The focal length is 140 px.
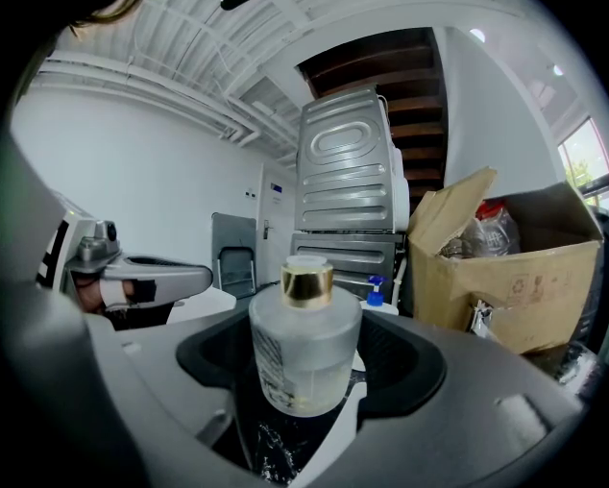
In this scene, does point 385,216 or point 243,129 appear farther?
point 243,129

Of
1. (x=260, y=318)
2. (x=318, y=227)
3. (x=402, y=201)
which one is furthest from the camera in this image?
(x=318, y=227)

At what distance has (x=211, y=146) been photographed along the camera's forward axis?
146.7 centimetres

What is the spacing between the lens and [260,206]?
2.234 metres

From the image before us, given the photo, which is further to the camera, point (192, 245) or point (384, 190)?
point (192, 245)

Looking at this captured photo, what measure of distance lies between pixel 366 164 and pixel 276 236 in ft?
7.112

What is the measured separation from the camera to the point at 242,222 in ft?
5.931

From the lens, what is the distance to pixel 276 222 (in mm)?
2537

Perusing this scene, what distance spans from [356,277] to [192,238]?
68.12 inches

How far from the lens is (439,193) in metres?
0.455

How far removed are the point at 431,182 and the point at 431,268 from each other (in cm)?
183.9

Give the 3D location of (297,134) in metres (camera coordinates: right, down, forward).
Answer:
(-0.105, -1.509, 1.720)

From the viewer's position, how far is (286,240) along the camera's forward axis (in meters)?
2.791

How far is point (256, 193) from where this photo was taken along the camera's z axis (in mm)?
2151

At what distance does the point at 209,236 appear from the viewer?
1596 mm

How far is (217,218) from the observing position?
1.527 meters

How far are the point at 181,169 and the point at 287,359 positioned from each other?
2008mm

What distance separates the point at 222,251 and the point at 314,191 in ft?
4.629

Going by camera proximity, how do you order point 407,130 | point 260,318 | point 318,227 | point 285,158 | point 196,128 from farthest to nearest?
point 285,158
point 196,128
point 407,130
point 318,227
point 260,318

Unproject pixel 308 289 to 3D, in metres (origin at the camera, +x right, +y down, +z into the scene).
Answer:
(0.002, 0.021, 0.066)

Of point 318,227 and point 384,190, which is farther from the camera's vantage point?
point 318,227

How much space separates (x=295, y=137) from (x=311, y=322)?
2.370 m

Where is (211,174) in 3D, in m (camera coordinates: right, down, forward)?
(-1.170, -0.869, 1.540)
